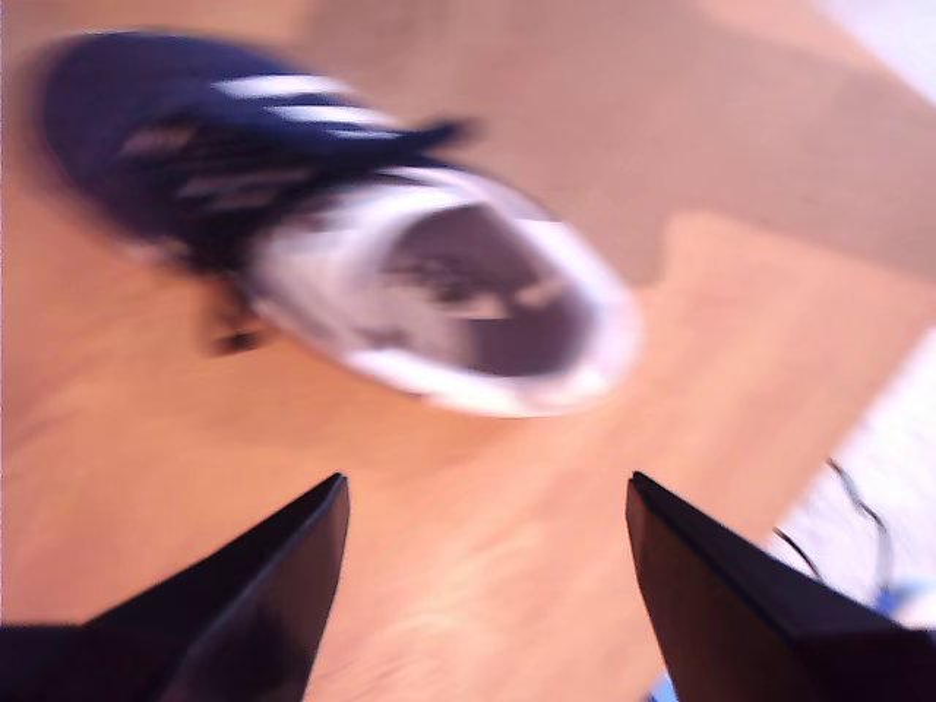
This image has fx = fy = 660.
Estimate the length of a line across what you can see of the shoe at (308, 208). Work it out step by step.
Real size ≈ 28.3 cm
Edges: (34, 104), (638, 334)
Apparent size = sqrt((638 - 34)^2 + (334 - 104)^2) = 646 px
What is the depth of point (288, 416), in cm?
30.4
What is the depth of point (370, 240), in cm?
21.2
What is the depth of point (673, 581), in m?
0.108
